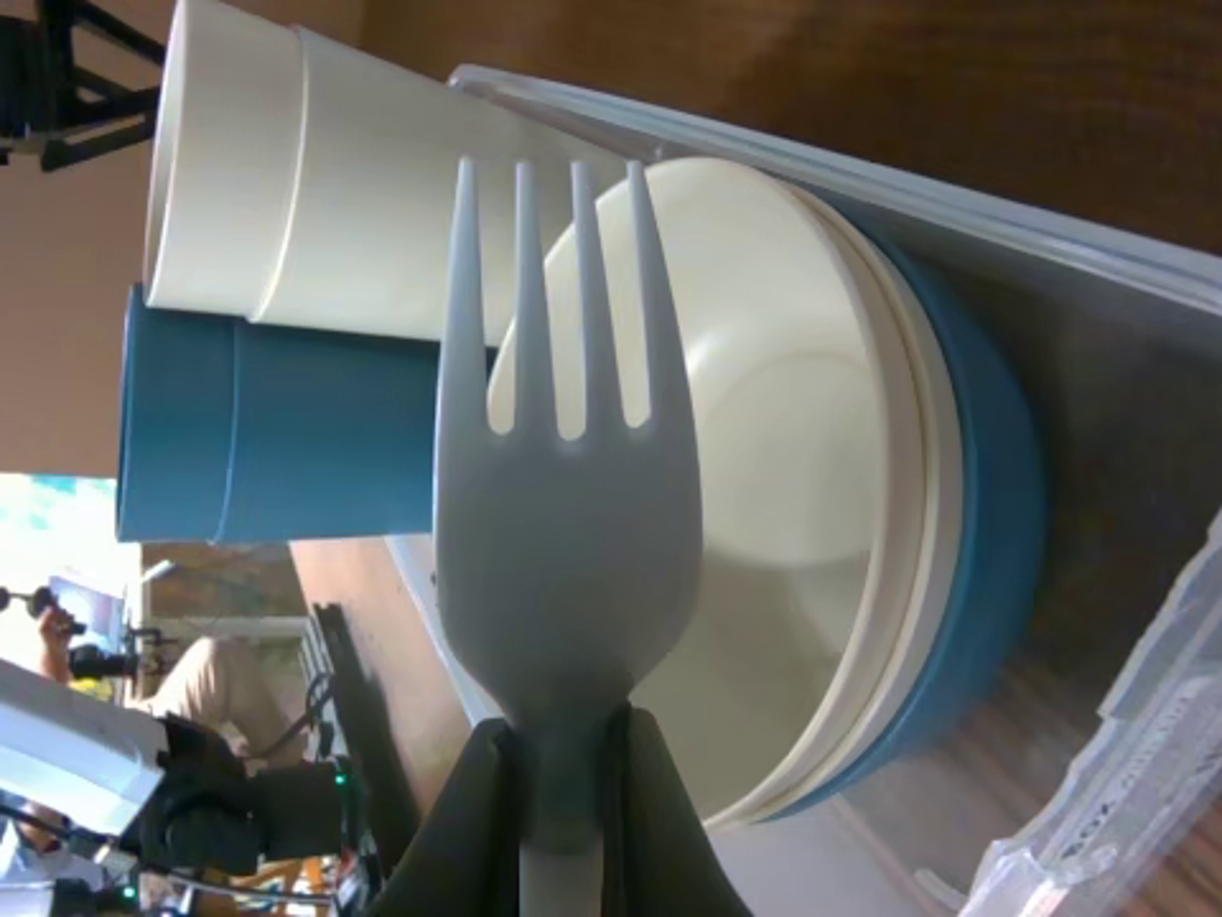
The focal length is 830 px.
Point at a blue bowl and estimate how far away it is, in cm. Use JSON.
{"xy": [1006, 487], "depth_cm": 17.2}
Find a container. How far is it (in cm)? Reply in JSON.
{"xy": [1174, 355], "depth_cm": 18.9}
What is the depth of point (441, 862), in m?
0.062
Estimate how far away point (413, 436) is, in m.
0.302
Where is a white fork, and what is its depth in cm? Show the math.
Pixel: (563, 518)
Opposite edges: (436, 508), (698, 512)
Size in pixels = √((698 − 436)² + (512 − 508)²) = 262 px
True size ≈ 2.9 cm
Distance = focal length × true size ÷ size in pixels = 830 × 2.9 ÷ 262 = 9.2 cm
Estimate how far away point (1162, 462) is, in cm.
18.9
